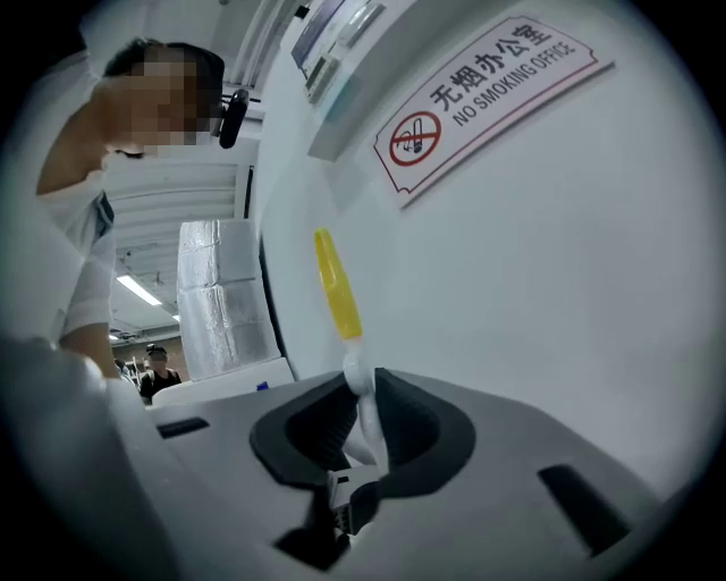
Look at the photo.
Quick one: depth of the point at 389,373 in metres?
~0.096 meters

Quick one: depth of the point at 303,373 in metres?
~0.493 meters

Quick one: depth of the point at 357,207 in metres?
~0.224 meters

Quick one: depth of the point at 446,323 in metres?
~0.148 meters

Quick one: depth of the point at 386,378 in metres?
~0.090 meters

